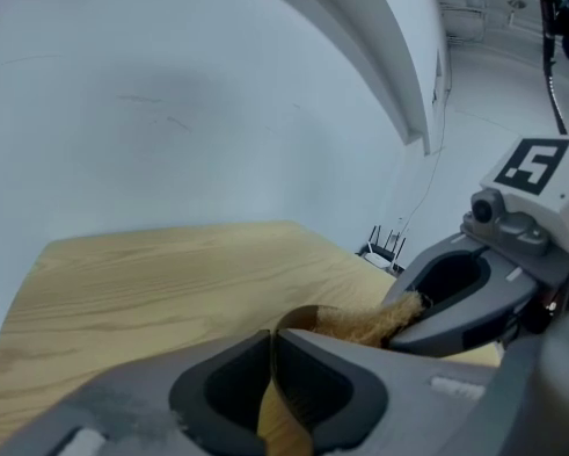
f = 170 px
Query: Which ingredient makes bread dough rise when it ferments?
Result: Yeast
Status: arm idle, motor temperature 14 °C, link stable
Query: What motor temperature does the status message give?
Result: The motor temperature is 14 °C.
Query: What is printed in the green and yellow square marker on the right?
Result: The square marker is actually black and white, with a blocky pattern on it.
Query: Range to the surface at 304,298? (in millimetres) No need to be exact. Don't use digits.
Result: Two hundred twenty-three millimetres.
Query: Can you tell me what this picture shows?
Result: Two grey grippers meet at a brown, bristly object above a wooden table, with a plain pale wall behind.
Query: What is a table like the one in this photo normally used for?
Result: Putting things on
